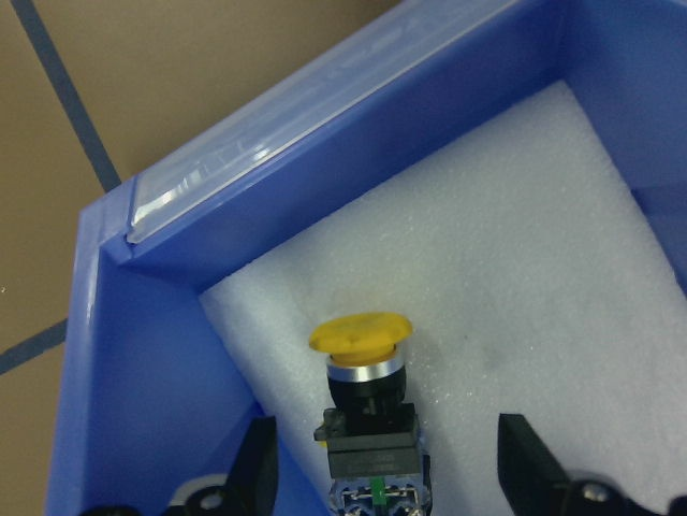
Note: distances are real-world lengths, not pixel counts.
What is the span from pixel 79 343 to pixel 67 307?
11.6 cm

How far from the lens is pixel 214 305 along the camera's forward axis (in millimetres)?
211

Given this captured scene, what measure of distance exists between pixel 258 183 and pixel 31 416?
0.601 feet

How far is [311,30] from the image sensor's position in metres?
0.222

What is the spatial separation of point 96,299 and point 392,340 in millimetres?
98

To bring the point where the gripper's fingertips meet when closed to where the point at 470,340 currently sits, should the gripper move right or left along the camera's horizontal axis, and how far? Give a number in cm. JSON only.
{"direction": "right", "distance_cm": 3.8}

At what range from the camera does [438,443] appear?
0.201 meters

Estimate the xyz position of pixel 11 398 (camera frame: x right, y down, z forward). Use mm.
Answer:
(-169, 71, 247)

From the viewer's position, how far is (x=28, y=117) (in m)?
0.237

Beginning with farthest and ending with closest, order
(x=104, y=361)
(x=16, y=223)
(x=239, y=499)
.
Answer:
(x=16, y=223)
(x=104, y=361)
(x=239, y=499)

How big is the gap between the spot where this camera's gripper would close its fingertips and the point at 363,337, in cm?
3.5

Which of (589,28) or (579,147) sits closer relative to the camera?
(589,28)

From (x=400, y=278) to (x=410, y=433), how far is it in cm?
6.0

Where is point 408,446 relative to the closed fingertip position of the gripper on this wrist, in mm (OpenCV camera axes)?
(9, 8, 15)

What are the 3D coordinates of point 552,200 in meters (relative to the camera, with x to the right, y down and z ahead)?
(0.080, -0.022, 0.194)

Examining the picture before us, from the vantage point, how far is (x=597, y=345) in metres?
0.194

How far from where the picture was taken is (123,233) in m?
0.170

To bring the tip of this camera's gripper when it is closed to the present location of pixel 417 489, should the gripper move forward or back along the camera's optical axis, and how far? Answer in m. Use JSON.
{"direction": "forward", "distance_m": 0.020}

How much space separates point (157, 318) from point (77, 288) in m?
0.028

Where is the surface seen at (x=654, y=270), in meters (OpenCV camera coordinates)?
(0.116, 0.005, 0.187)

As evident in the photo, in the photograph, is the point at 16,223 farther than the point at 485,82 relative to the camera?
Yes

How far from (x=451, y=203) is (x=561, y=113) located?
0.054 m

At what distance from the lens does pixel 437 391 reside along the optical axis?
20.3 cm

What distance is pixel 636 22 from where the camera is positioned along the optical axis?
0.145m

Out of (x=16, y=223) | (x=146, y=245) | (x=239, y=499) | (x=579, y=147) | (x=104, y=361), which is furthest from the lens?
(x=16, y=223)

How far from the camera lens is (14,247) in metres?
0.242

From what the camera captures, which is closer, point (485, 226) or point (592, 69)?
point (592, 69)
